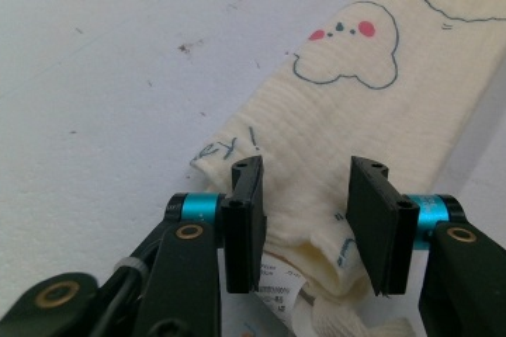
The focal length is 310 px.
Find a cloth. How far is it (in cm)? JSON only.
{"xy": [370, 96], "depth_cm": 13.2}
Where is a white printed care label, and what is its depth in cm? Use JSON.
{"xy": [281, 282], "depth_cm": 8.5}
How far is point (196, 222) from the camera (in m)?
0.07
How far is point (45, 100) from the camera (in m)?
0.14
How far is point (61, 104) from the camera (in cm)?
13.6
